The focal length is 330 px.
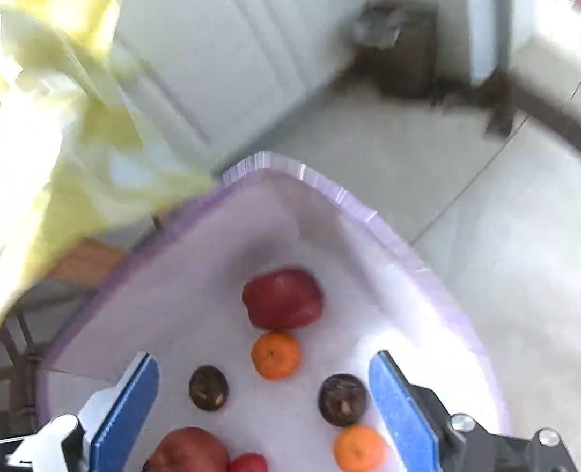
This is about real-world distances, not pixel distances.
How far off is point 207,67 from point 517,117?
0.87 m

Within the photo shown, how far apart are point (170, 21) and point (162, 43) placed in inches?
2.25

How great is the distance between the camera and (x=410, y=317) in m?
0.22

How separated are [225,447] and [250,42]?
0.84 m

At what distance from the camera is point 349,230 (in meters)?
0.23

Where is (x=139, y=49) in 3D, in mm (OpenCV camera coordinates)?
(-320, -426, 593)

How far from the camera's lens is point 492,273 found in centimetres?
61.0

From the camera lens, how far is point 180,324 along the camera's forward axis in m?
0.28

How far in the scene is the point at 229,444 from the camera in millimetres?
262

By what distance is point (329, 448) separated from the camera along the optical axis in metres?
0.23

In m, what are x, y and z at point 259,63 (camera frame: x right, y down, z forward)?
(-0.073, -0.461, 0.790)

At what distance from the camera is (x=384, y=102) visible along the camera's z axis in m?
0.95

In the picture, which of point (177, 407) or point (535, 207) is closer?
point (177, 407)

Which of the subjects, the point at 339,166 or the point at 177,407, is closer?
the point at 177,407

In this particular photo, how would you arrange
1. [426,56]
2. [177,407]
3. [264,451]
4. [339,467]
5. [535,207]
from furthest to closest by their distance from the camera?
[426,56], [535,207], [177,407], [264,451], [339,467]

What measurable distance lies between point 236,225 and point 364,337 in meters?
0.14

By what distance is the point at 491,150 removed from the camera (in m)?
0.75

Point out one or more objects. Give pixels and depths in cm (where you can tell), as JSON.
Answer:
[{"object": "yellow checked cloth", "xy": [73, 144]}, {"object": "red apple", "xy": [283, 299], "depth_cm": 26.7}, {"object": "orange", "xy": [277, 355], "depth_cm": 27.2}, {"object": "small red fruit", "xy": [248, 470], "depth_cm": 22.8}, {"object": "dark round fruit", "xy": [208, 387], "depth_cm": 28.0}]
